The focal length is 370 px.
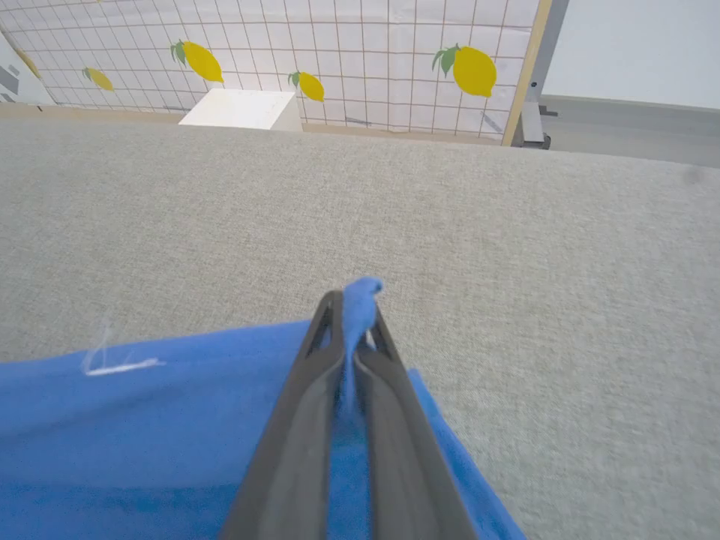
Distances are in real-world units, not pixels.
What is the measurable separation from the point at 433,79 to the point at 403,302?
2.194 feet

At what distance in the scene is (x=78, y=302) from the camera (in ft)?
0.70

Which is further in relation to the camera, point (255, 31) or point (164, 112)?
point (164, 112)

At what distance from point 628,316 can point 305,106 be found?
0.81 metres

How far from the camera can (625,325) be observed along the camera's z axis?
0.20m

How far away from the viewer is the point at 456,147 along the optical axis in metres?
0.32

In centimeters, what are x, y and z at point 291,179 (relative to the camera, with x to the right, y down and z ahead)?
(-5.3, -7.1, 28.6)

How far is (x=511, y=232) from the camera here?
0.792 feet

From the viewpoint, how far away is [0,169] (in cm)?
32.0

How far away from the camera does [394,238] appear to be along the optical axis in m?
0.24

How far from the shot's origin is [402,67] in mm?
728

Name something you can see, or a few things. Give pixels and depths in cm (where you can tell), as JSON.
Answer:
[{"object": "lemon-print grid panel", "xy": [343, 60], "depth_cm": 74.1}, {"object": "garment", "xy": [79, 435]}]

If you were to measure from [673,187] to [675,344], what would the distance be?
143 millimetres

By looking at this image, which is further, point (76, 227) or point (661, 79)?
point (661, 79)

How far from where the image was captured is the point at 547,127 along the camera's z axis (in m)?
0.93

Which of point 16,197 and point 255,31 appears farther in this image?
point 255,31

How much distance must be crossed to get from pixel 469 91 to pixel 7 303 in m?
0.78

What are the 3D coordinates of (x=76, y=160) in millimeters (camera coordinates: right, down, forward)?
(-263, -102, 321)
